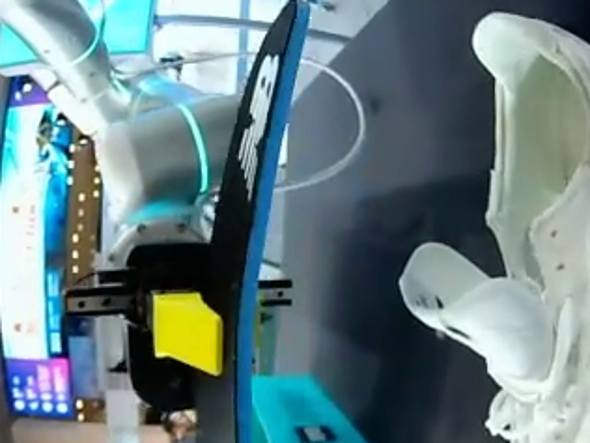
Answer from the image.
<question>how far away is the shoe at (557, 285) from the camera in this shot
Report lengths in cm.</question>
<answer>14.7</answer>
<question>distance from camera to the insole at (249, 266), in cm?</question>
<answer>11.1</answer>
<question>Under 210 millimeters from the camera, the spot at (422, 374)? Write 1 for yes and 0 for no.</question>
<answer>0</answer>
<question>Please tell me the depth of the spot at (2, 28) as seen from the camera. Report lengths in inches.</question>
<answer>46.3</answer>
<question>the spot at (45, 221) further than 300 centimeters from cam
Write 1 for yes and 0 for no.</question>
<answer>1</answer>
